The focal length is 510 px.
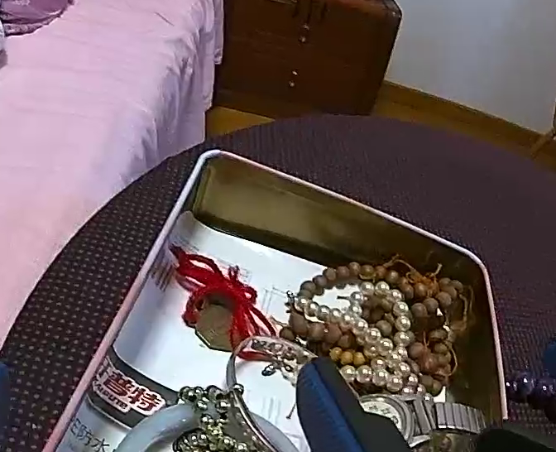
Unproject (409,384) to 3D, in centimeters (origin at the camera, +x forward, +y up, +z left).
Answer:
(19.9, -6.3, -5.6)

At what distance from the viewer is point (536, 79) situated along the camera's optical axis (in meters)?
1.945

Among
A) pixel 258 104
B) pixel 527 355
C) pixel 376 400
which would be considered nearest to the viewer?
pixel 376 400

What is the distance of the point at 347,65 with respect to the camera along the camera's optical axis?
4.946 ft

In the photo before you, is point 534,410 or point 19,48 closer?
point 534,410

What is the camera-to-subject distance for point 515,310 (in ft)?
0.977

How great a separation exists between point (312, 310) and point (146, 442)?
0.096 meters

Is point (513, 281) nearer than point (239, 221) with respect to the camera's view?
No

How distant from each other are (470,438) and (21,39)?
0.836 meters

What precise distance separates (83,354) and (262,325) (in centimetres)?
7.9

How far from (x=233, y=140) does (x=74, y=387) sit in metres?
0.211

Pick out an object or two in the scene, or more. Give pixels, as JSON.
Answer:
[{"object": "red knotted cord charm", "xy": [221, 290]}, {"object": "white pearl strand", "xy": [378, 324]}]

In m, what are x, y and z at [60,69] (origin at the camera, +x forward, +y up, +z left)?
(0.678, 0.236, 0.312)

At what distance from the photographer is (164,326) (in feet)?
0.658

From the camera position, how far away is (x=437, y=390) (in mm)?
215

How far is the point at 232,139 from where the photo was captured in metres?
0.343

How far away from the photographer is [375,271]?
242mm

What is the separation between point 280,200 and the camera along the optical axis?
0.244 metres
